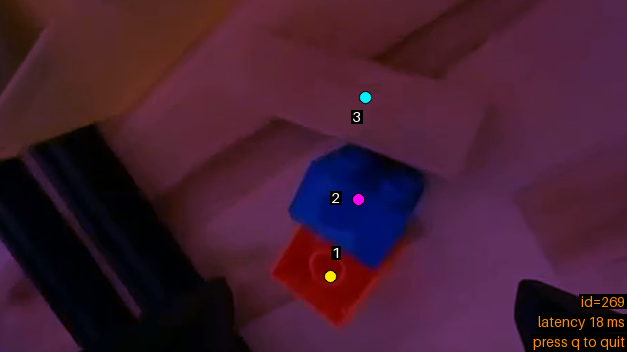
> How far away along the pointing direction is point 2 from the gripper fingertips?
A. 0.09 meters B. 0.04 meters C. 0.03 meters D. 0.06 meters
C.
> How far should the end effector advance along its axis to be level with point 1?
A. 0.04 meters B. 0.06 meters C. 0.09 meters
A.
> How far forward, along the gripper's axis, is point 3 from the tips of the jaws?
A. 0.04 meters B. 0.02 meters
A.
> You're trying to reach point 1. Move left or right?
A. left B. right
A.
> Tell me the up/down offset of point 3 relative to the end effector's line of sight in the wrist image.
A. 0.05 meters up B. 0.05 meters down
A.
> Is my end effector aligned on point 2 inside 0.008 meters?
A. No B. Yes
A.
